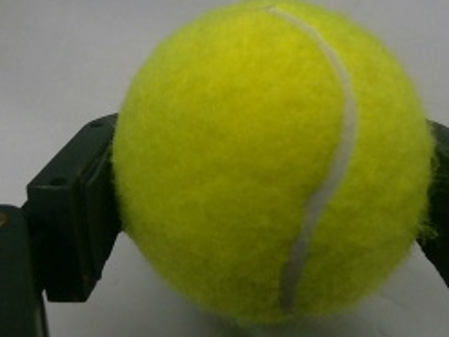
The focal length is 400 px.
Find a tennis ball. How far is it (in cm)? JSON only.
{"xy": [273, 148], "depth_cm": 5.2}
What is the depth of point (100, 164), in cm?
7.5
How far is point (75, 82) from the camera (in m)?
0.19
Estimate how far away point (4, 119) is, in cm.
17.3
